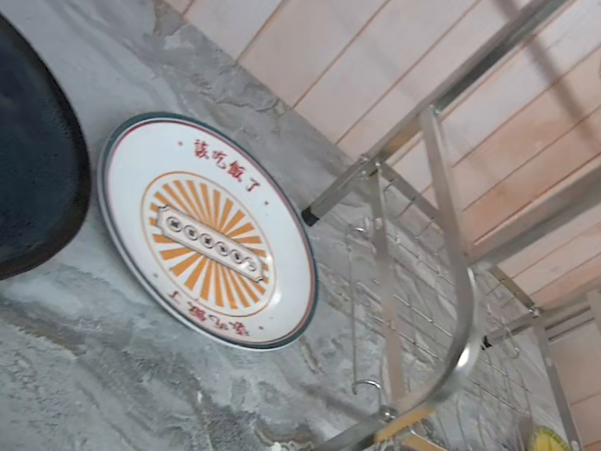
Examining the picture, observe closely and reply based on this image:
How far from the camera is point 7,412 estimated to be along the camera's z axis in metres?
0.23

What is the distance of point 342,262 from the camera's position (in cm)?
50.0

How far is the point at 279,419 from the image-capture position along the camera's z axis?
0.34 meters

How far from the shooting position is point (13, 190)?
29.0 centimetres

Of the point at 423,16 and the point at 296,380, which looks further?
the point at 423,16

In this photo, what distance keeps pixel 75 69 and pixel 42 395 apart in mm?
226

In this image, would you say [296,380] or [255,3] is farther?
[255,3]

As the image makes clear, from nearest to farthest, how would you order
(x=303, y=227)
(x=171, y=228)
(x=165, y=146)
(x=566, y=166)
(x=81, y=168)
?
1. (x=81, y=168)
2. (x=171, y=228)
3. (x=165, y=146)
4. (x=303, y=227)
5. (x=566, y=166)

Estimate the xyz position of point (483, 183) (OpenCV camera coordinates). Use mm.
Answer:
(255, -50, 709)

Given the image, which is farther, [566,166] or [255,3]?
[566,166]

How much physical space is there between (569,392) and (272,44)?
727 millimetres

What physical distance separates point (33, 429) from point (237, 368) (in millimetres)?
132

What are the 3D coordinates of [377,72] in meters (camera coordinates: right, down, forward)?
(0.088, -0.152, 0.600)

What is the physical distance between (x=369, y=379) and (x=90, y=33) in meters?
0.33

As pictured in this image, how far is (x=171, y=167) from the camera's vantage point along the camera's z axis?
394 mm

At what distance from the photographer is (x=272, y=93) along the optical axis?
0.57 metres

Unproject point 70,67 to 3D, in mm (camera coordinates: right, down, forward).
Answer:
(-155, -96, 387)

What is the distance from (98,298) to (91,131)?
0.12 metres

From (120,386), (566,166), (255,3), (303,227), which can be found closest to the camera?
(120,386)

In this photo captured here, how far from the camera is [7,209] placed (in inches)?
11.07

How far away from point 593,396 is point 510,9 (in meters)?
0.61

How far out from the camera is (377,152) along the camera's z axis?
44.4 centimetres

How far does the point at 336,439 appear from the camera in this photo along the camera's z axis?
0.31 m
